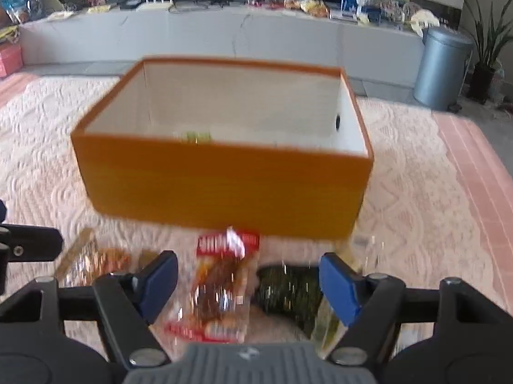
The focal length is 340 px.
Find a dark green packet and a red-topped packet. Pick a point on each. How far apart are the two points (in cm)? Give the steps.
Dark green packet: at (292, 292), depth ≈ 27.6 cm
Red-topped packet: at (222, 281), depth ≈ 29.2 cm
Gap in the image plane ≈ 6.0 cm
Depth gap = 29.2 − 27.6 = 1.6 cm
Straight-line distance = √(gap in the image plane² + depth gap²) = √(6.0² + 1.6²) = 6.2 cm
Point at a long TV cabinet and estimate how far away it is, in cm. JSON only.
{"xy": [208, 28], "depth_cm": 164.0}
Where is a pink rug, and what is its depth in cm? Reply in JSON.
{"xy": [415, 189], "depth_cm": 42.6}
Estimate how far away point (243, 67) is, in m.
0.448
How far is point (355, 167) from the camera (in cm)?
28.7
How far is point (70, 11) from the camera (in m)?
1.727
